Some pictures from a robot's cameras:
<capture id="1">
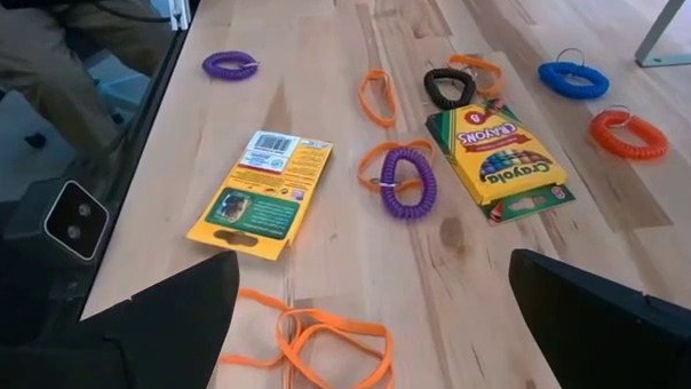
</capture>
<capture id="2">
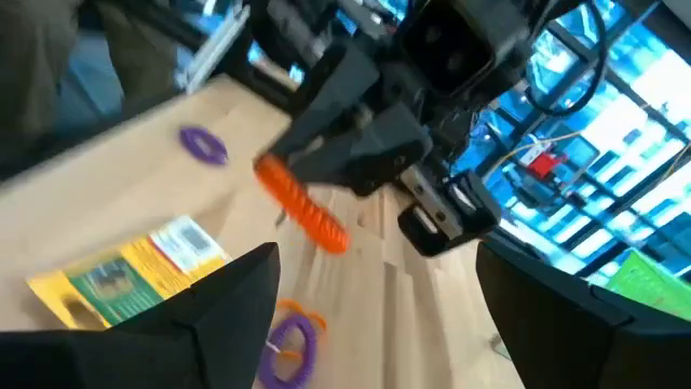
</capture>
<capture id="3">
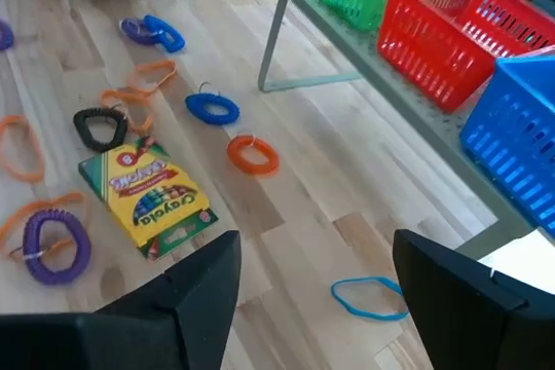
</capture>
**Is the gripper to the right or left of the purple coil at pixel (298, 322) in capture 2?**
right

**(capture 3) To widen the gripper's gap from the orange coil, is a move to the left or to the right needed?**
right

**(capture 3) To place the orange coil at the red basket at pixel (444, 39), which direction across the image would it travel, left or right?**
right

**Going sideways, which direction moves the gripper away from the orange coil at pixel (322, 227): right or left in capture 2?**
right

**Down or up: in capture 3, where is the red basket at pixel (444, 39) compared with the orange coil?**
up

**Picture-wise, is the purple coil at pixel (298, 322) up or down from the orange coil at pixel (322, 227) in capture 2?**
down

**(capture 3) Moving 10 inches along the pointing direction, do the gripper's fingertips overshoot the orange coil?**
yes

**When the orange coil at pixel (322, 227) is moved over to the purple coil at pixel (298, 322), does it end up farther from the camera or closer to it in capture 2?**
farther

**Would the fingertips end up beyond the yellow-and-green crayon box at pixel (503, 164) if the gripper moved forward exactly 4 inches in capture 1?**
no

